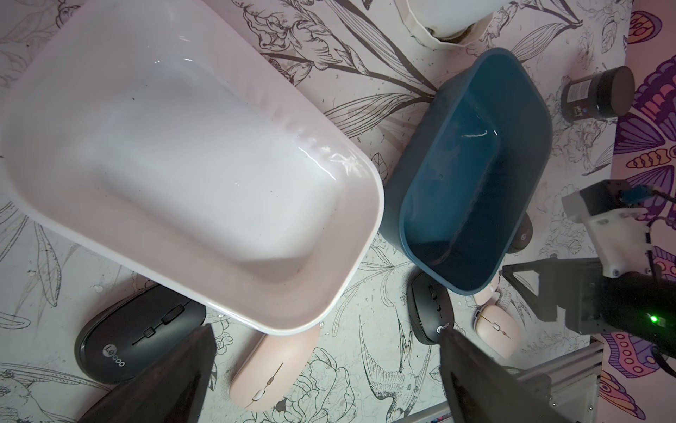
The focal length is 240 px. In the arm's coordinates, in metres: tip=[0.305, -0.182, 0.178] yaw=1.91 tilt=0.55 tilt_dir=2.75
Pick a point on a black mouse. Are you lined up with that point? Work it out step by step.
Black mouse: pixel (430, 307)
Spot straight below the gripper: (268, 248)
Offset right in the picture ≈ 0.208 m
Offset up in the picture ≈ -0.090 m
Picture right, in the arm's axes = (cos(yaw), sin(yaw)) = (cos(1.91), sin(1.91)) = (-0.333, 0.943)
Picture up, in the arm's axes = (-sin(yaw), cos(yaw)) = (-0.943, -0.333)
Move = offset right × picture right + offset up × picture up = 0.208 × (-0.333, 0.943) + (-0.090) × (-0.943, -0.333) = (0.016, 0.226) m
New position = tip + move = (0.305, -0.182) + (0.016, 0.226) = (0.321, 0.044) m
Distance to move = √(0.016² + 0.226²) = 0.227 m
Lined up (within 0.02 m)? 0.227 ≥ 0.02, so no
